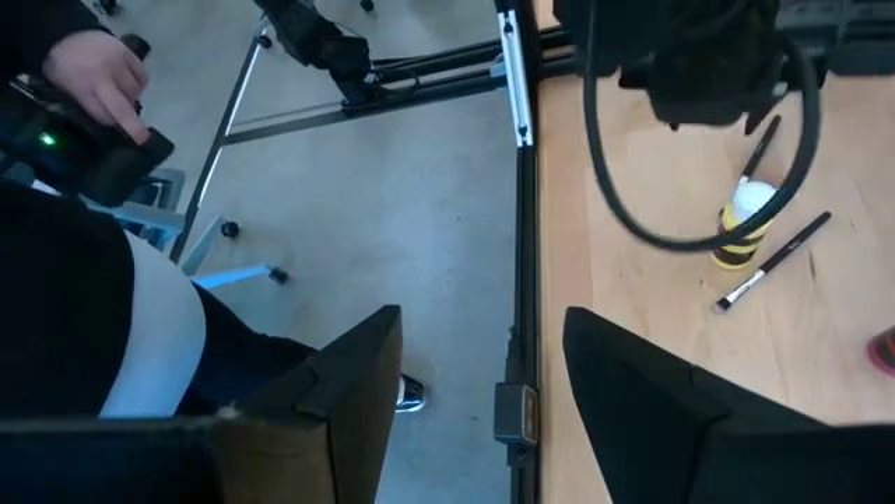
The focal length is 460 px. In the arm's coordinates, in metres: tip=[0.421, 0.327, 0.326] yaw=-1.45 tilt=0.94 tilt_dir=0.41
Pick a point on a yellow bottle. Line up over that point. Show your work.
Yellow bottle: at (732, 256)
Going straight down, the gripper lands at: (603, 456)
Gap right in the image ≈ 0.136 m
Gap up in the image ≈ 0.152 m
Image right, in the arm's axes = (cos(yaw), sin(yaw)) = (cos(-1.45), sin(-1.45)) = (0.121, -0.993)
Image up, in the arm's axes = (-sin(yaw), cos(yaw)) = (0.993, 0.121)
Move = gap right × image right + gap up × image up = 0.136 × (0.121, -0.993) + 0.152 × (0.993, 0.121) = (0.167, -0.117) m
Goal = tip + move = (0.421, 0.327) + (0.167, -0.117) = (0.588, 0.210) m
Distance to move = √(0.167² + (-0.117)²) = 0.204 m
Lined up before moving (within 0.02 m)? 0.204 ≥ 0.02, so no
